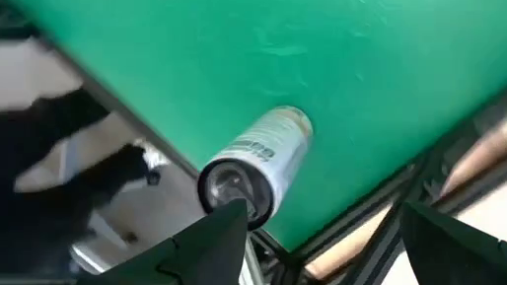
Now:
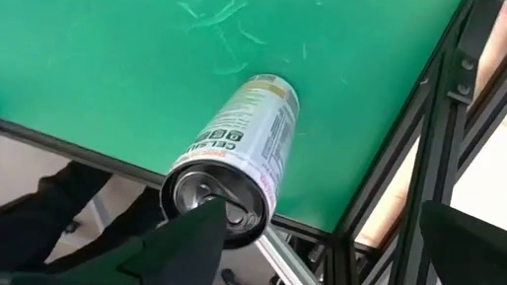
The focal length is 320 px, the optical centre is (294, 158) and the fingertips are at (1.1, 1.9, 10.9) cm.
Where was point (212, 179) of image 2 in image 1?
[242, 178]
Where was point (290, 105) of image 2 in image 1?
[307, 141]
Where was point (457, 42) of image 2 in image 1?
[445, 150]
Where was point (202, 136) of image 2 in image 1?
[244, 142]
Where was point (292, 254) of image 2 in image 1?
[253, 257]
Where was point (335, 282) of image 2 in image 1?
out of view
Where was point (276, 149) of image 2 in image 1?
[290, 172]
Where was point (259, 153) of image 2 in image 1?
[282, 172]
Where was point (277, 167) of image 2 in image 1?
[287, 185]
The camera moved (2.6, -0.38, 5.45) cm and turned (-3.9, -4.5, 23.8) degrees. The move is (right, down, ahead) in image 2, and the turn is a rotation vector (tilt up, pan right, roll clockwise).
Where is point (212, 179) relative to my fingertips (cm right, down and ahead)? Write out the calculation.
Match in image 1: (242, 178)
Lens distortion: small
Corrected for the turn = (242, 178) rotated by (3.9, 4.5, -23.8) degrees = (275, 171)
Disparity in x = 275 − 212 = 63 px
Pixels from centre = 275 − 294 = -19 px
Depth = (focal length × move right − pixels from centre × move ahead) / disparity = (320 × 2.6 − (-19) × 5.45) / 63 = (832 − (-103.55)) / 63 = 935.55 / 63 = 14.8 cm
Right of the camera = (x − centre x) × depth / focal length = (212 − 294) × 14.8 / 320 = -3.8 cm
Down from the camera = (y − centre y) × depth / focal length = (179 − 158) × 14.8 / 320 = 1.0 cm
From the fingertips = (right, down, depth) − fingertips = (-3.8, 1.0, 14.8) − (1.1, 1.9, 10.9) = (-4.9, -0.9, 3.9) cm
Would closing now pinch that exact spot? no
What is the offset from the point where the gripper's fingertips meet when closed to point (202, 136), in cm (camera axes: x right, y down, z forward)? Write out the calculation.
Match in image 1: (244, 142)
Lens distortion: small
Corrected for the turn = (244, 142) rotated by (3.9, 4.5, -23.8) degrees = (262, 137)
Disparity in x = 262 − 202 = 60 px
Pixels from centre = 262 − 294 = -32 px
Depth = (focal length × move right − pixels from centre × move ahead) / disparity = (320 × 2.6 − (-32) × 5.45) / 60 = (832 − (-174.4)) / 60 = 1006.4 / 60 = 16.8 cm
Right of the camera = (x − centre x) × depth / focal length = (202 − 294) × 16.8 / 320 = -4.8 cm
Down from the camera = (y − centre y) × depth / focal length = (136 − 158) × 16.8 / 320 = -1.2 cm
From the fingertips = (right, down, depth) − fingertips = (-4.8, -1.2, 16.8) − (1.1, 1.9, 10.9) = (-5.9, -3.1, 5.9) cm
Would closing now pinch that exact spot? no
